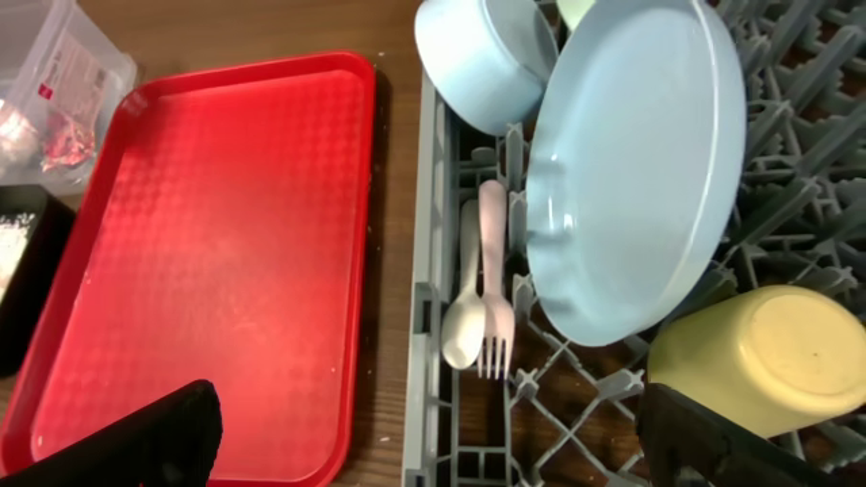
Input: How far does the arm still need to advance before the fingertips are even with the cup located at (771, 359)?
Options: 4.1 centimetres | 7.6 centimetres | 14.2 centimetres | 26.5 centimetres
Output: 7.6 centimetres
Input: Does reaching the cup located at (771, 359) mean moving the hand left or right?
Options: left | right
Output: right
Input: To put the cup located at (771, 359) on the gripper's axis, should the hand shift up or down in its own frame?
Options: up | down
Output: down
